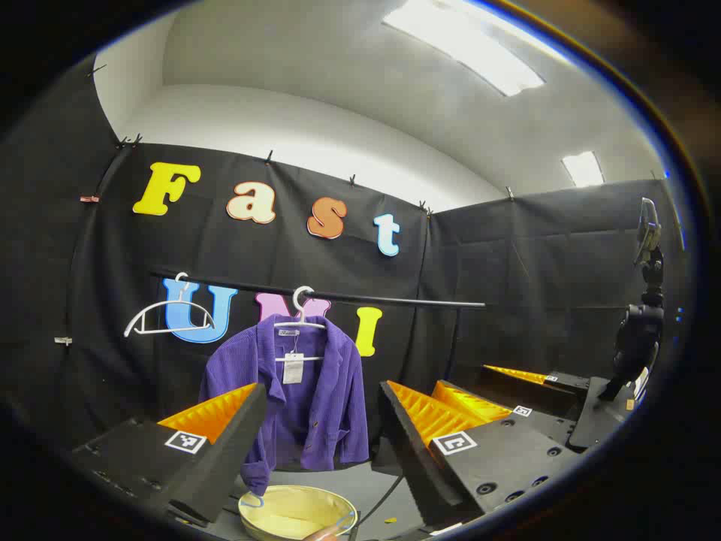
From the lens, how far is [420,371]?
1316mm

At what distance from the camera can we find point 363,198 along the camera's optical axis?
53.05 inches

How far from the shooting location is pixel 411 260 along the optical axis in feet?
4.691

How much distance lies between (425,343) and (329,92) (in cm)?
245.3

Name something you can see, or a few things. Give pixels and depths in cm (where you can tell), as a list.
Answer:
- round pale-yellow laundry hamper [294, 512]
- small white tag [293, 368]: 51.5 cm
- black horizontal rail [369, 299]: 50.1 cm
- white plastic hanger [299, 320]
- purple ribbed button-up jacket [294, 398]: 52.2 cm

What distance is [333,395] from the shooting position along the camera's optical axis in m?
0.545

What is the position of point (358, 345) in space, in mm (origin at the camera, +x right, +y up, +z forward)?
(-1, -453, 1231)

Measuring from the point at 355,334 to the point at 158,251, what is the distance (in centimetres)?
107.5

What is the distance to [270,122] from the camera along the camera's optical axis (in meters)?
1.423

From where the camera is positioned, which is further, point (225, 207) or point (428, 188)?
point (428, 188)

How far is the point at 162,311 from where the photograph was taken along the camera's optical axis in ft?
2.442

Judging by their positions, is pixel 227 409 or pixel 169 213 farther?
pixel 169 213

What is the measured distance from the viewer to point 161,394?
2.148 feet

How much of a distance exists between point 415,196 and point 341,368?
147.9cm

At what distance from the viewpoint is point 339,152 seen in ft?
5.442

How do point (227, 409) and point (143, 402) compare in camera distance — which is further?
point (143, 402)

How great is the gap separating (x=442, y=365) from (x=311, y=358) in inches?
40.62

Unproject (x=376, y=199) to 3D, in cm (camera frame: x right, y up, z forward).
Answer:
(10.8, 48.4, 139.4)
